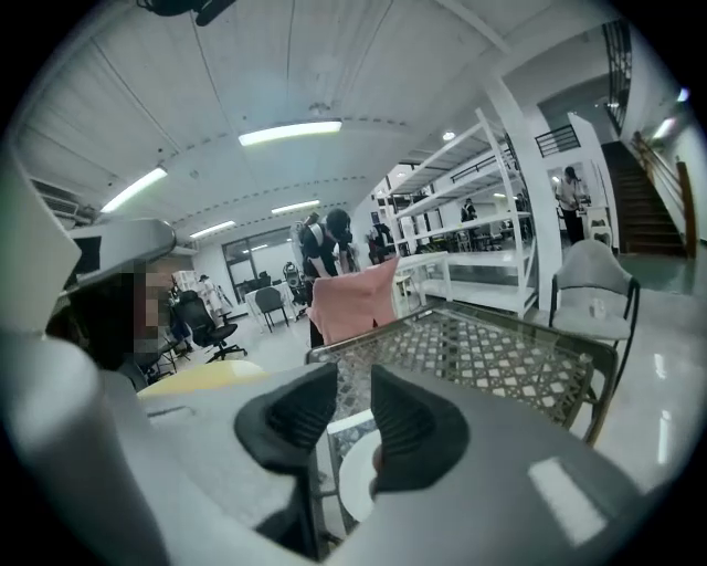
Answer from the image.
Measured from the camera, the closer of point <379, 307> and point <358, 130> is point <379, 307>.
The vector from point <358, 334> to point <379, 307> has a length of 41.4 cm.
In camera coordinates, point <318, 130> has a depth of 149.1 cm.
